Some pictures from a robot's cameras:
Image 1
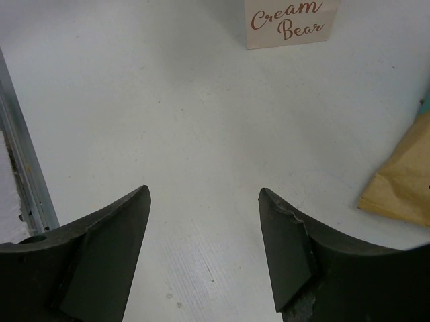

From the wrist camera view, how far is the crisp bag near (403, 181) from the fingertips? Distance is 236 millimetres.
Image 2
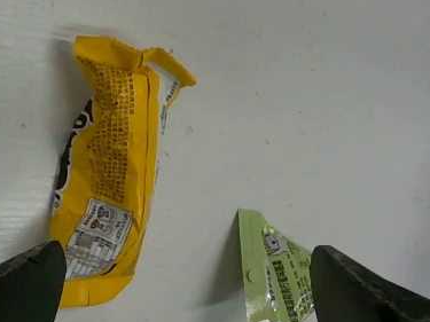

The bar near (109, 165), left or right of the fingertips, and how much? 36 millimetres left, roughly.
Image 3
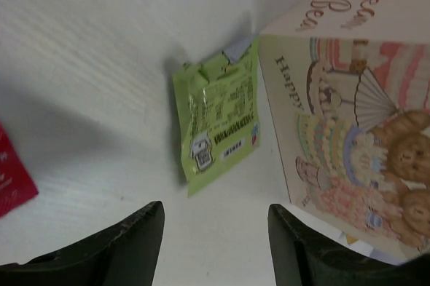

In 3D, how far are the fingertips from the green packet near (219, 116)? My estimate: 81 millimetres.
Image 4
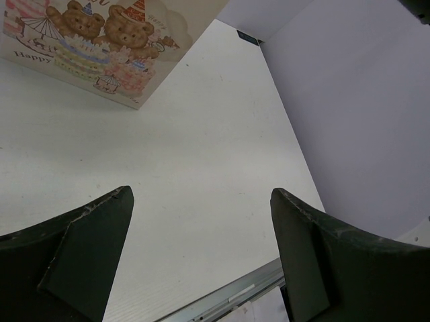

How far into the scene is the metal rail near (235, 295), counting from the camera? Its depth is about 481 millimetres.
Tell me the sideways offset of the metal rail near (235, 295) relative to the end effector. Close to 52 millimetres right.
